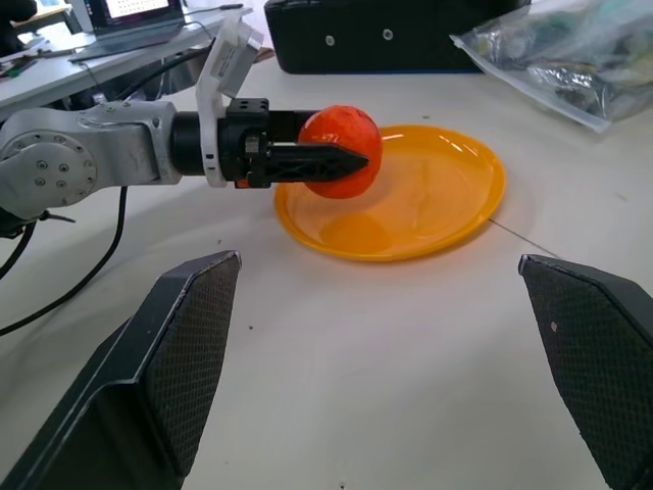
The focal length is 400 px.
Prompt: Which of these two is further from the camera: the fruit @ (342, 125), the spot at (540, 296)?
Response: fruit @ (342, 125)

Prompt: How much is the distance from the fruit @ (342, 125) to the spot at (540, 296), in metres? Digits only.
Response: 0.247

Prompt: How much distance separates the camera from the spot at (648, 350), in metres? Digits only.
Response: 0.061

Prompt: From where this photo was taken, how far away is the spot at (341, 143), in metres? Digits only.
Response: 0.314

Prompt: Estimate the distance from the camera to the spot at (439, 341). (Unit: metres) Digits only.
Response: 0.240

